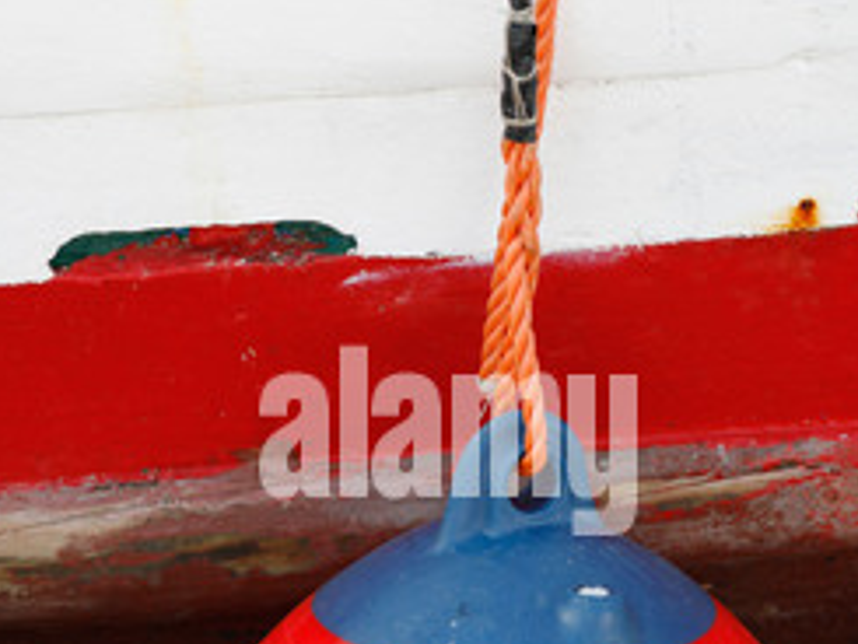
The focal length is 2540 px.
### What distance is the point at (313, 190) from the camera at, in m?
1.44 m

### What distance is the blue top of buoy from the camera at, in m?
1.30 m

### What distance is the point at (754, 579) from the camera at, in m?
1.56 m

### What distance is the point at (162, 586) from the camera at, in m?
1.55 m

### What distance is the point at (117, 299) from the camera at, in m?
1.46 m

### What is the distance between the blue top of buoy @ (516, 575) and the point at (117, 299), measured point to point, in m?
0.32 m

### Based on this photo, what's the distance between the point at (162, 586) and the point at (754, 579), in m?
0.36 m

